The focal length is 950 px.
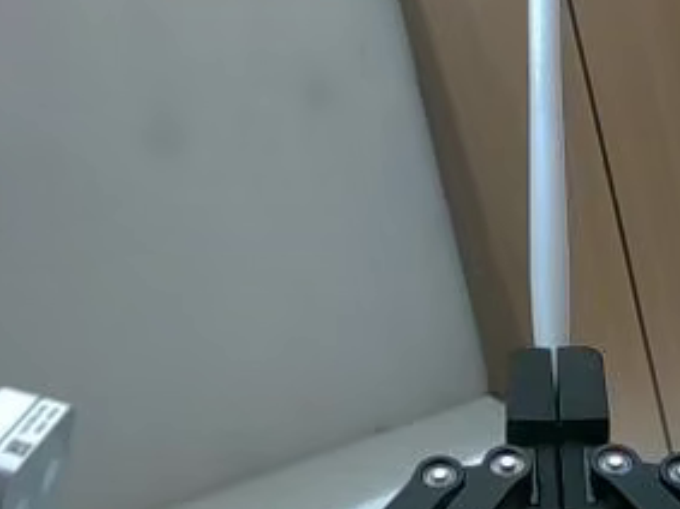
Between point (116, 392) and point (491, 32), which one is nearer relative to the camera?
point (491, 32)

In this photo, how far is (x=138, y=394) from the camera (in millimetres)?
937

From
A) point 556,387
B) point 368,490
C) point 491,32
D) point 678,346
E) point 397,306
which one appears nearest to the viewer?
point 556,387

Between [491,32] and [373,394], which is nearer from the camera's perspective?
[491,32]

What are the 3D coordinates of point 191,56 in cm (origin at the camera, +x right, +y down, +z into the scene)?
(-13.8, -18.8, 90.9)

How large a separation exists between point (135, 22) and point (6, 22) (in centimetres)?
10.8

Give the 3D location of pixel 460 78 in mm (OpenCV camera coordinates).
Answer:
(110, -162, 851)

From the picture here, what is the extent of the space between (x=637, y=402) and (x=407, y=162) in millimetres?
385

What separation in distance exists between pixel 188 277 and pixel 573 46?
0.459m

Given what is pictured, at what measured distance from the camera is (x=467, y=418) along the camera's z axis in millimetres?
961

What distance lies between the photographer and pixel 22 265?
0.899 meters

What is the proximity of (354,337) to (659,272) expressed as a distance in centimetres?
43.4

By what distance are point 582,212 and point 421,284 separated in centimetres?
32.8

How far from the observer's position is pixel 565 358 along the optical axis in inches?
6.53

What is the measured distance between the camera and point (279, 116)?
0.934m

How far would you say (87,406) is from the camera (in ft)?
3.045

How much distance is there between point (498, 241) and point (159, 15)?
379mm

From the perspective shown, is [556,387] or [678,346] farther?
[678,346]

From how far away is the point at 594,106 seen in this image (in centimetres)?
61.8

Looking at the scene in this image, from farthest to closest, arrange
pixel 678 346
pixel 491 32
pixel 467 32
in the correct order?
pixel 467 32, pixel 491 32, pixel 678 346

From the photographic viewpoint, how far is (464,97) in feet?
2.794

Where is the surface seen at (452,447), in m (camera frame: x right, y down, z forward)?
(0.107, 0.180, 0.897)

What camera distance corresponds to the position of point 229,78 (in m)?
0.919
